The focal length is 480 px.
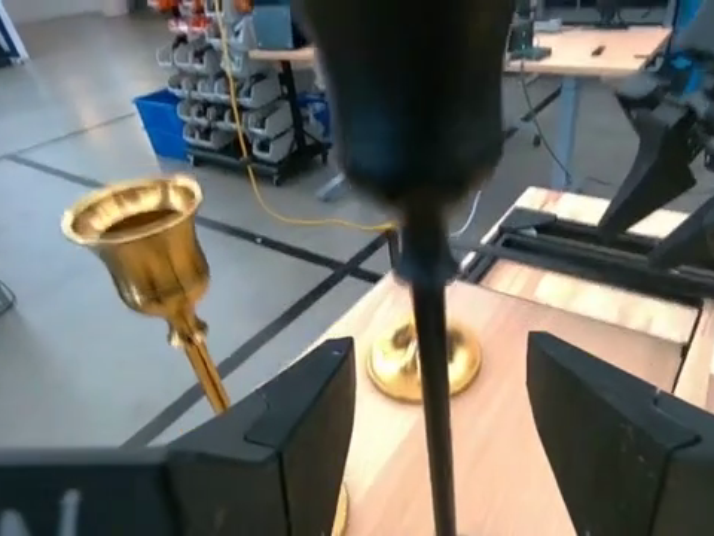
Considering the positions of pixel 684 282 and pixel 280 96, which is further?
pixel 280 96

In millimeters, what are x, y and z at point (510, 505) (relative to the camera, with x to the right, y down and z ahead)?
(67, 103, 202)

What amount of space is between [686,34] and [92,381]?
196.6cm

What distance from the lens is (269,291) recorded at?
2.09 metres

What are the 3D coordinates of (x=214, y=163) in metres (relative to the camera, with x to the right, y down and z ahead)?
(-0.923, -0.687, 3.257)

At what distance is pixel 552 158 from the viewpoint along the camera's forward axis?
271.8 centimetres

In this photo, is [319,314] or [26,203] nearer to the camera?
[319,314]

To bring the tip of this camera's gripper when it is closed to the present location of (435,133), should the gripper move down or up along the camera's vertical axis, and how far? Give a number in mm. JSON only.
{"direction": "up", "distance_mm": 37}

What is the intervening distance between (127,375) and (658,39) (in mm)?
2312

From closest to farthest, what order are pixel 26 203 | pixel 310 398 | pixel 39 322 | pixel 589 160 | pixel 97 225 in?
pixel 310 398
pixel 97 225
pixel 39 322
pixel 589 160
pixel 26 203

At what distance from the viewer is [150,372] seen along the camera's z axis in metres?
1.77

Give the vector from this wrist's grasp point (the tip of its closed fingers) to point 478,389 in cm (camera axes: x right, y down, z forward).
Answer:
(4.6, 4.6, 14.9)

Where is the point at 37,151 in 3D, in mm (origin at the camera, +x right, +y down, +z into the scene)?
(-2473, -908, 3969)

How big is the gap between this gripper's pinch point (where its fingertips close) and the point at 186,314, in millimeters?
71

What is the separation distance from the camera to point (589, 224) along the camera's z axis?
0.61 m

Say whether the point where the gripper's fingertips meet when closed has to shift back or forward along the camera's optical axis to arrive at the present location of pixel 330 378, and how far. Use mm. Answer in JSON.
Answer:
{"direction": "back", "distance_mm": 27}

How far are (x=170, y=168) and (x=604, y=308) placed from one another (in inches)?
131.10

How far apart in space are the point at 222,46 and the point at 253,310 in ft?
4.94

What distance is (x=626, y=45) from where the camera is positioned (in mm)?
1705

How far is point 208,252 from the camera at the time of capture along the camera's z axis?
241.4 cm

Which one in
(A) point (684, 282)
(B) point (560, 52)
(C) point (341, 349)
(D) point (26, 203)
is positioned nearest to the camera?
(C) point (341, 349)

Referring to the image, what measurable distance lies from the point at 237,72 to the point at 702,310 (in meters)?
2.59

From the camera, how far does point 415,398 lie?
25.5 cm

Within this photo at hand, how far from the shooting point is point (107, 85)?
5.37 metres

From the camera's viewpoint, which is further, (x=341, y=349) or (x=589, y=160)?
(x=589, y=160)

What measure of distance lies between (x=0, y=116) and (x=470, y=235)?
4908mm

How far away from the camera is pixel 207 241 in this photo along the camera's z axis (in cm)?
250.3
